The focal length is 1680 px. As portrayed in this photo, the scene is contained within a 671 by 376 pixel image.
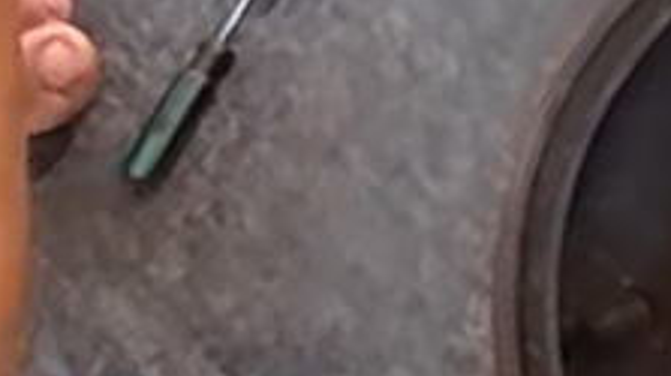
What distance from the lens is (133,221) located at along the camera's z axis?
544 millimetres

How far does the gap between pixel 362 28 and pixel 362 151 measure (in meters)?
0.041

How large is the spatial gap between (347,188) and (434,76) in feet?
0.150

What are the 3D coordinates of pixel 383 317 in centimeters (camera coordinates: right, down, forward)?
(1.5, 4.1, 53.4)

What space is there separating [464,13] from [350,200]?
72 millimetres

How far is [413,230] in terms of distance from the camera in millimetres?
534

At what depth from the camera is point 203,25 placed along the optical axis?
21.79 inches

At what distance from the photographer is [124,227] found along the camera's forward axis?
543mm

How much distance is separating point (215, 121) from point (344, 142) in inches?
1.70

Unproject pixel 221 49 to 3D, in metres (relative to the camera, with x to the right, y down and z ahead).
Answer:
(-0.038, -0.046, 0.552)

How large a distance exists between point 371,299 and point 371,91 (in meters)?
0.067

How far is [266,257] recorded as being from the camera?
1.773 feet

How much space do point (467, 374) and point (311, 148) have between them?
0.290 feet

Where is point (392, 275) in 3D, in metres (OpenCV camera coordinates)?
(0.018, 0.028, 0.534)

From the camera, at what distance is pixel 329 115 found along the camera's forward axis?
0.545 meters

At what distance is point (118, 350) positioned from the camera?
1.755 ft

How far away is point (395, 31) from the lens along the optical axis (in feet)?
1.797

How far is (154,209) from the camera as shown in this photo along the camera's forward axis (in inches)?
21.47
